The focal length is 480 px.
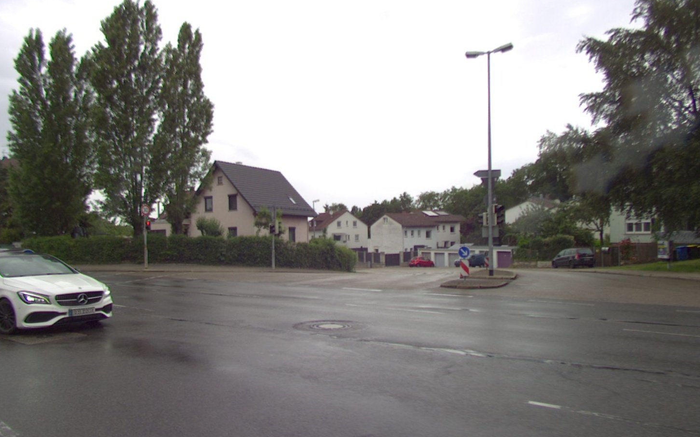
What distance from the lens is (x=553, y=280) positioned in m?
21.6

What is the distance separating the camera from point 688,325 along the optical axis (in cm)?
916

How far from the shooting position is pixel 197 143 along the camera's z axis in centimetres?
3022

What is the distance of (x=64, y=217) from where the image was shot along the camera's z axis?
106 feet

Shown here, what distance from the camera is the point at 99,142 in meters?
29.7

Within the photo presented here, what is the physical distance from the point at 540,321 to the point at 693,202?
72.6 ft

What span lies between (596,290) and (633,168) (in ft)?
45.3

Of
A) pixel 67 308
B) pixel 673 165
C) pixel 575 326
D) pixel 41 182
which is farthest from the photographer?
pixel 41 182

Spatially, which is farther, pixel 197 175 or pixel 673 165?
pixel 197 175

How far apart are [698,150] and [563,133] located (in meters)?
6.72

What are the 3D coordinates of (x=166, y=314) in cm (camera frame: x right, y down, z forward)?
(-411, 210, 1044)

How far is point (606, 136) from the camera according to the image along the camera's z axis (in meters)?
29.0

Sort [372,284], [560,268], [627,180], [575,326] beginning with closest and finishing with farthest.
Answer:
[575,326], [372,284], [627,180], [560,268]

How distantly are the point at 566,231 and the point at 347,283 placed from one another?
3568 centimetres

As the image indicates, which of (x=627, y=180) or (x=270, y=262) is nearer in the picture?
(x=627, y=180)

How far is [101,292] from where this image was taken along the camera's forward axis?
28.5 ft

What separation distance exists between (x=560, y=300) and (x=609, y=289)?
14.2ft

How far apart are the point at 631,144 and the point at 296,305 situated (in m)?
24.6

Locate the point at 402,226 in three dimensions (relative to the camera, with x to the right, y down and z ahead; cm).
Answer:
(837, 145, 7963)

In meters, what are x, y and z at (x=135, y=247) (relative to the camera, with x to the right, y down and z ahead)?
(-13.60, 1.79, 29.71)

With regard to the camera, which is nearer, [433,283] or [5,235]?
[433,283]

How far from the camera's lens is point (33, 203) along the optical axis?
3058 cm

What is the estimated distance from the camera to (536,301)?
42.7 feet
